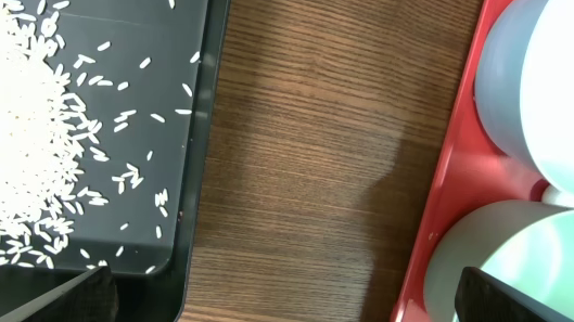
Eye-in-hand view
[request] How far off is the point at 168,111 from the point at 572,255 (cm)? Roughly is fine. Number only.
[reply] 25
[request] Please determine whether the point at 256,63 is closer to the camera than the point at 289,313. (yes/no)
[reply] yes
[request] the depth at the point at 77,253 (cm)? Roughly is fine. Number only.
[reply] 17
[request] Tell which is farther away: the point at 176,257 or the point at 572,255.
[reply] point at 572,255
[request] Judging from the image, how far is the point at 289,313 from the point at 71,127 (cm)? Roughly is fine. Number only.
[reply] 15
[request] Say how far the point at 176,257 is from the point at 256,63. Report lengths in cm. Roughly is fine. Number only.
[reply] 11
